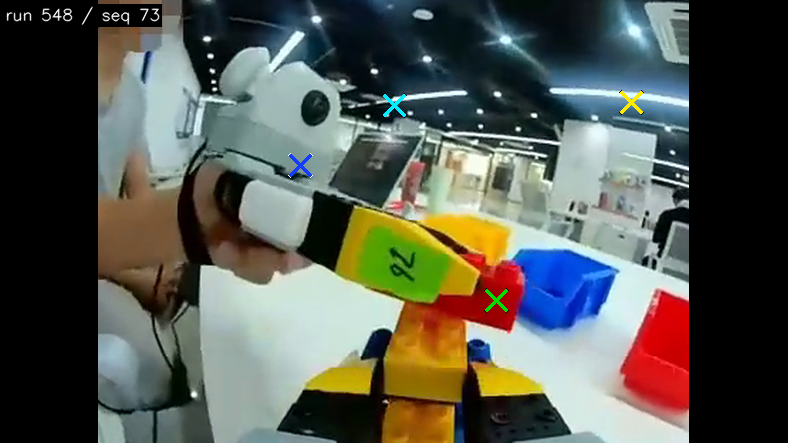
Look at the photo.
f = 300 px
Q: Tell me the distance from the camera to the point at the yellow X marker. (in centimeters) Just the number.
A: 307.3
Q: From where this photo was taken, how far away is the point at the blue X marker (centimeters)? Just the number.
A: 17.6
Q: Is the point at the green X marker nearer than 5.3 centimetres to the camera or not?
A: no
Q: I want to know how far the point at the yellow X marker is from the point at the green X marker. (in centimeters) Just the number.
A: 483.8
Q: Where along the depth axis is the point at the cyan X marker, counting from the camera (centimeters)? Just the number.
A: 515.1
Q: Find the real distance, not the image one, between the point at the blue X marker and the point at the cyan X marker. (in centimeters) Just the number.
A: 538.6
